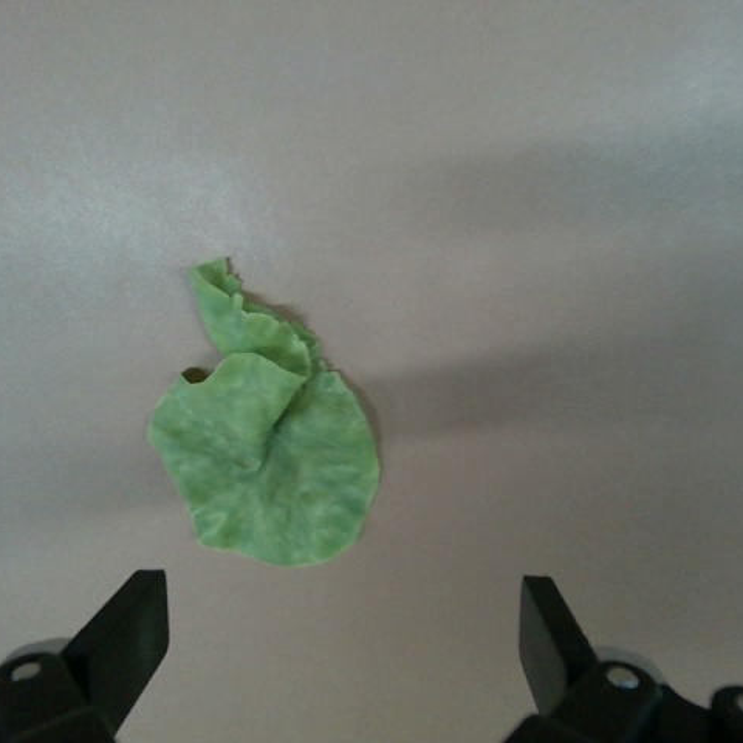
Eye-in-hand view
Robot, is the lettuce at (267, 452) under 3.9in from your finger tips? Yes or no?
no
